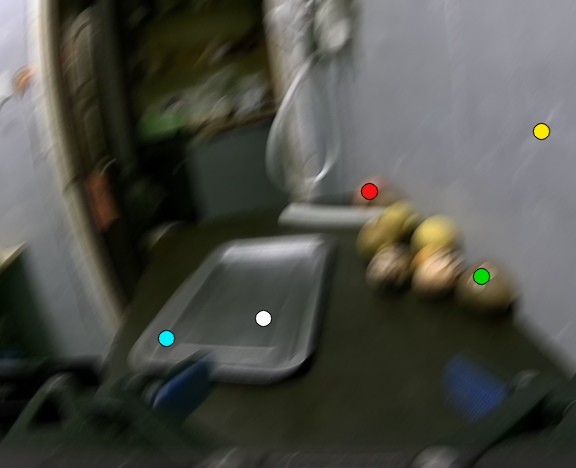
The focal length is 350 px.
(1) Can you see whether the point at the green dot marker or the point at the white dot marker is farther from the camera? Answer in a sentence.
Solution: It would be the point at the white dot marker.
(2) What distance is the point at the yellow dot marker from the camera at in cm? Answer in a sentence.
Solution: It's about 27.1 cm away.
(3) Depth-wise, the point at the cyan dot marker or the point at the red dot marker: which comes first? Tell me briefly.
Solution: The point at the cyan dot marker, it seems.
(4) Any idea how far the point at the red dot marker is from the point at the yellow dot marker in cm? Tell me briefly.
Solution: Around 43.4 cm.
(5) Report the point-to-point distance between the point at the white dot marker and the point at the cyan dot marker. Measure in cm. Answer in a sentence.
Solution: I'd say 12.5 cm.
